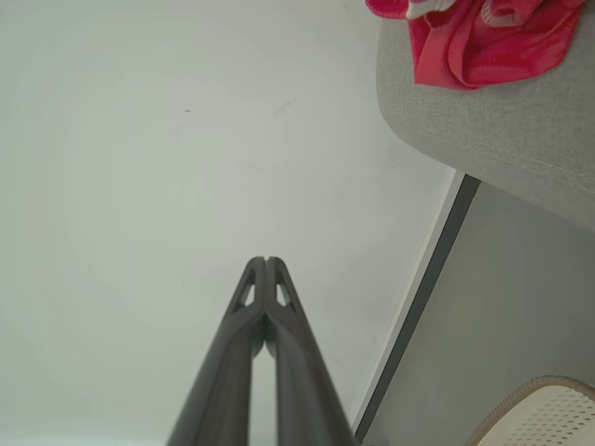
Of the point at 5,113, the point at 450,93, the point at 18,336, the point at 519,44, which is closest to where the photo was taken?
the point at 519,44

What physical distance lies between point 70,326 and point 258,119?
0.66 meters

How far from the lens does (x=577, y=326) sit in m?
0.45

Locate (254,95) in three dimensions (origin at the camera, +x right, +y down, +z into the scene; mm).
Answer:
(-77, -220, 533)

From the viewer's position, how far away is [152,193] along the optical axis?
22.52 inches

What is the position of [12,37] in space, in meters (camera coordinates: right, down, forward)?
(-0.446, -0.295, 0.434)

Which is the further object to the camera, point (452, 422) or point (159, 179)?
point (452, 422)

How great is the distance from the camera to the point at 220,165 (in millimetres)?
572

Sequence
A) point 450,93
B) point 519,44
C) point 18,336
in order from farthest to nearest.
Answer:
point 18,336, point 450,93, point 519,44

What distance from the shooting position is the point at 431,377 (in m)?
0.74

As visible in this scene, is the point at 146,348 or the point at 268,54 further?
the point at 146,348

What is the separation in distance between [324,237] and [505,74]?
502 millimetres

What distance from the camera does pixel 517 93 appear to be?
19.7 centimetres

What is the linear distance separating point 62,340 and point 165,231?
42.3 centimetres

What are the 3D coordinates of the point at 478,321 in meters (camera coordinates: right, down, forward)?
(0.371, 0.202, 0.632)

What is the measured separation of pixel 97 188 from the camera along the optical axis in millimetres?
550

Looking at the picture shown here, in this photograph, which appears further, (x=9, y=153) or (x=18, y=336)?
(x=18, y=336)

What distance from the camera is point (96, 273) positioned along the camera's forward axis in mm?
619

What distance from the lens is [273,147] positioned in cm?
57.4

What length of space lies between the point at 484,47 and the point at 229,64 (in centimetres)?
42.3

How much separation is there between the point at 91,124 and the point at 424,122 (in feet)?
1.73

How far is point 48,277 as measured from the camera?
602 millimetres

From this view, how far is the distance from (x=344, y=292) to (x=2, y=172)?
0.75 meters
